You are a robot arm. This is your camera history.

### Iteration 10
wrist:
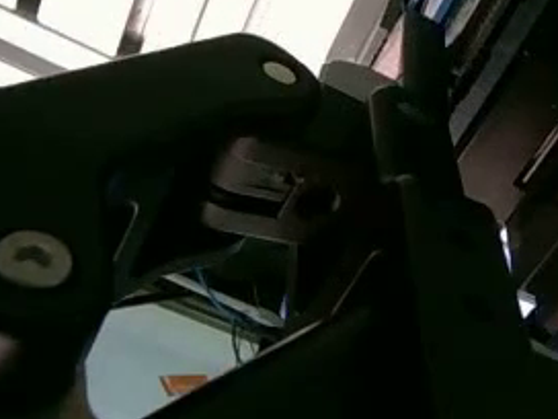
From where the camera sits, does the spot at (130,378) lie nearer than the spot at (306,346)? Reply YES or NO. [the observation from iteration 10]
NO.

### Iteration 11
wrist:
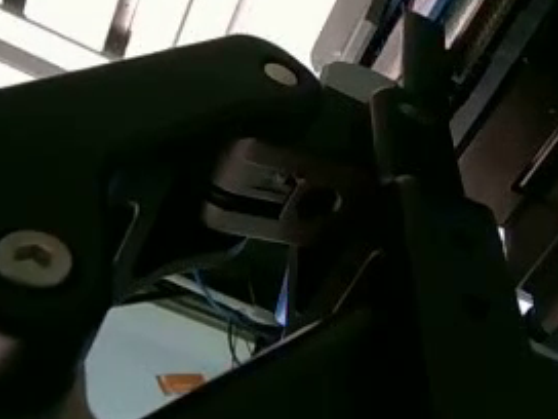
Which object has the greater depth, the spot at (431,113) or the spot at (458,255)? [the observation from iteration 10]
Probably the spot at (431,113).
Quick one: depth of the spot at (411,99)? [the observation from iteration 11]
Approximately 11.7 cm.

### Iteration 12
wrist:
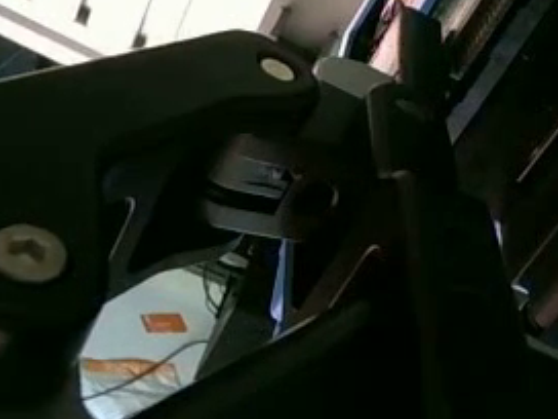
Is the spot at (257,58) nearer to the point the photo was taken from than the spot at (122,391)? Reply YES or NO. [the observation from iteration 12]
YES.
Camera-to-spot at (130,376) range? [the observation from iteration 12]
181.7 cm, roughly.
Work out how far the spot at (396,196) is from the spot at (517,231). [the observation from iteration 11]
The distance is about 5.1 cm.
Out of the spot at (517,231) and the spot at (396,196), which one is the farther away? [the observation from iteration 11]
The spot at (517,231), by depth.
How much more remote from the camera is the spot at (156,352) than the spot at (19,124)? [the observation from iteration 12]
Roughly 168.5 cm farther from the camera.
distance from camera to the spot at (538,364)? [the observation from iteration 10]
Depth: 8.4 cm.
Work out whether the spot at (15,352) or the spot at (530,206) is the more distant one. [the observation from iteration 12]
The spot at (530,206) is more distant.
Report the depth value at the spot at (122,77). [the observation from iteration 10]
9.7 cm, roughly.
